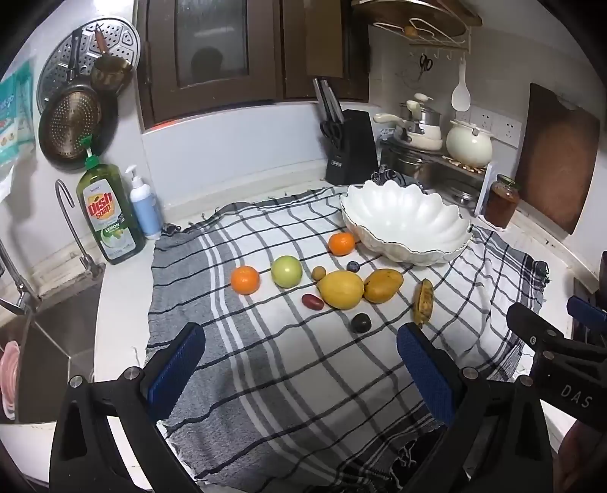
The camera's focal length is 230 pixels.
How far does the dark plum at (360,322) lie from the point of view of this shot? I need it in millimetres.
288 millimetres

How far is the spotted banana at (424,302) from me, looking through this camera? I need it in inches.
11.8 inches

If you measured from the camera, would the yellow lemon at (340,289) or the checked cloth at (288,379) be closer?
the checked cloth

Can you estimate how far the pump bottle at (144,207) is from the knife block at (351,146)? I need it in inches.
21.9 inches

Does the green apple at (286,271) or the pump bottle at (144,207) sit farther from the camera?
the pump bottle

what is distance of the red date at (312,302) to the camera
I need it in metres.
0.327 metres

